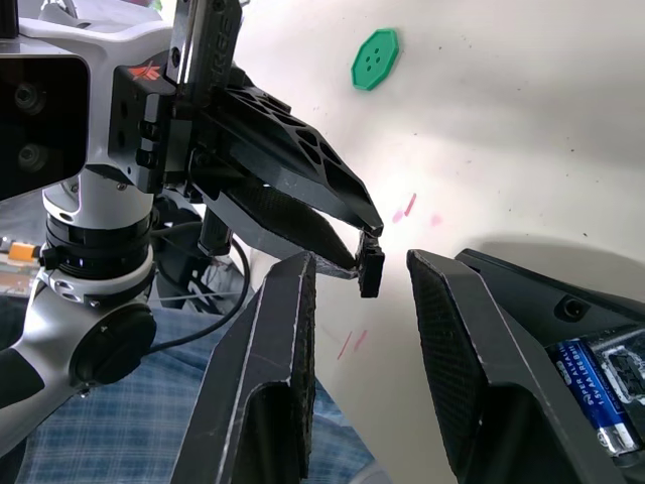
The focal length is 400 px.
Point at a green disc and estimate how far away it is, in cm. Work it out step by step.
Position in the image: (375, 59)
Edge pixels: (360, 89), (390, 28)
Apparent span = sqrt((390 - 360)**2 + (89 - 28)**2) = 68 px
Real span ~ 4.7 cm
Distance = focal length * real span / apparent span = 400 * 4.7 / 68 = 27.6 cm
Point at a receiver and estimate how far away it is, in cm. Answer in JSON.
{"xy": [370, 270], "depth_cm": 10.7}
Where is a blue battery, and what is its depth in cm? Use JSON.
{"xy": [595, 387], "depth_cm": 12.8}
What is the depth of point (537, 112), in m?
0.188
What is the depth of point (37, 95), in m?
0.110
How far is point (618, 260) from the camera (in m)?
0.149
